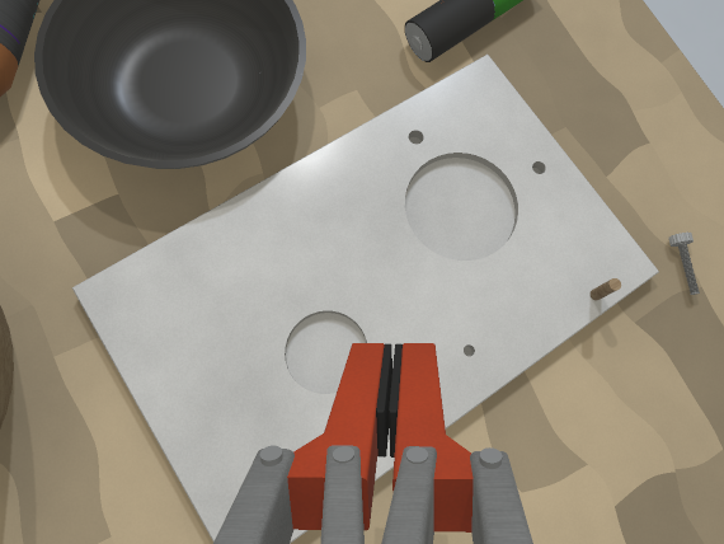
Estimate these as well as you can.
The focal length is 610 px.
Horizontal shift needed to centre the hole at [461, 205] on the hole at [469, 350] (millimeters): 62
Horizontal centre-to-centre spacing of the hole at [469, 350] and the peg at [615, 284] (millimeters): 59
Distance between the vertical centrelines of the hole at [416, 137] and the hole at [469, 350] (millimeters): 95
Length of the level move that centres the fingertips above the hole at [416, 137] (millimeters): 106
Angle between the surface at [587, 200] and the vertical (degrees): 90
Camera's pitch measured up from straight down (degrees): 14
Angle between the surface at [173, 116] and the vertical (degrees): 90
